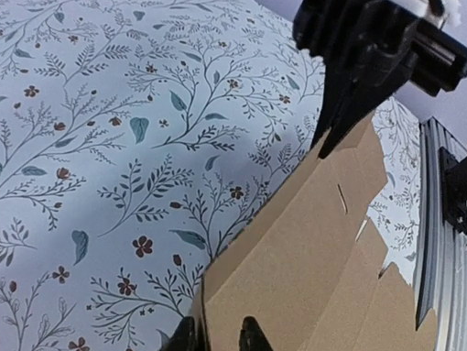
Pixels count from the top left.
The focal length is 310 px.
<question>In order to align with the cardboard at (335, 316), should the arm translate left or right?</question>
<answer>Easy: right.</answer>
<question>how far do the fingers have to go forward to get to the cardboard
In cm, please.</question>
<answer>About 9.4 centimetres, forward only.</answer>
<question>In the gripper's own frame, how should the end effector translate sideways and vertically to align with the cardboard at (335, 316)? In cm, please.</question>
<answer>Shift 9.7 centimetres to the right and 12.0 centimetres down.</answer>
